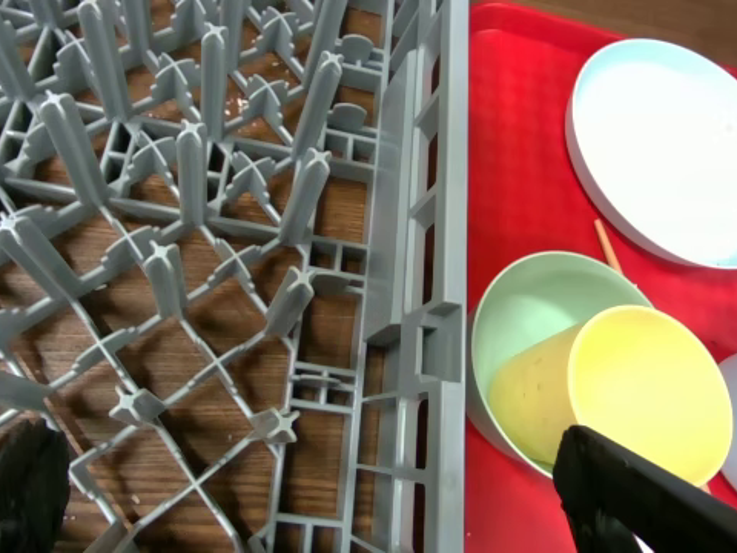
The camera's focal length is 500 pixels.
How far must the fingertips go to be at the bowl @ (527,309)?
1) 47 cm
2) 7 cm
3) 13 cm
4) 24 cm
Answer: 4)
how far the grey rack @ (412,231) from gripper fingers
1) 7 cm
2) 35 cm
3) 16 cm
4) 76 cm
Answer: 3)
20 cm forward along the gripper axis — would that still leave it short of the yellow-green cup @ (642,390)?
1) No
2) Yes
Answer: 1)
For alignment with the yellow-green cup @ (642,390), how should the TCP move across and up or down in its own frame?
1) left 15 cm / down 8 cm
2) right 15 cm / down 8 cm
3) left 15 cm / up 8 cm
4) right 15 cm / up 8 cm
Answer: 2)
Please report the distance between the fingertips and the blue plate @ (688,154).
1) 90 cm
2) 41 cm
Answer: 2)
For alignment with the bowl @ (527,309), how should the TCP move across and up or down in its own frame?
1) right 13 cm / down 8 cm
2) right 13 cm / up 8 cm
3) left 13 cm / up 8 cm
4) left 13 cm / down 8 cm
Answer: 1)
